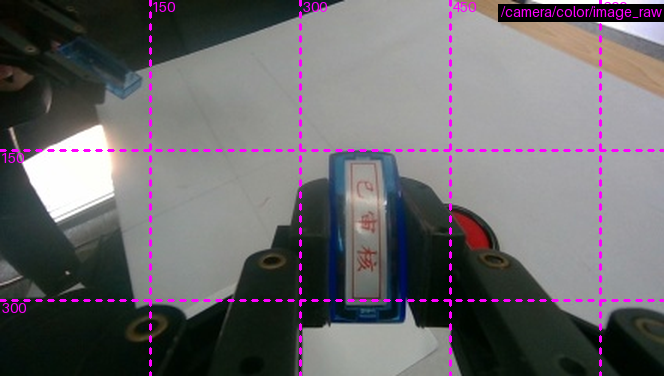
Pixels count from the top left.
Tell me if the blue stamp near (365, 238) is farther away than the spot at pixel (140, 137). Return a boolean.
false
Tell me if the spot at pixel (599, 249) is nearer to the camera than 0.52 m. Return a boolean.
true
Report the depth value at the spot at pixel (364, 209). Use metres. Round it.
0.09 m
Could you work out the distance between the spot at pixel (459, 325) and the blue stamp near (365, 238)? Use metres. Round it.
0.03 m
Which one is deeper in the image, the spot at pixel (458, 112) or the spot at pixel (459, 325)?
the spot at pixel (458, 112)
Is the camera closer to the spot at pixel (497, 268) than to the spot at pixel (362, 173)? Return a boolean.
true
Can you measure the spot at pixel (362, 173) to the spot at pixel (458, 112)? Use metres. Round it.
0.29 m
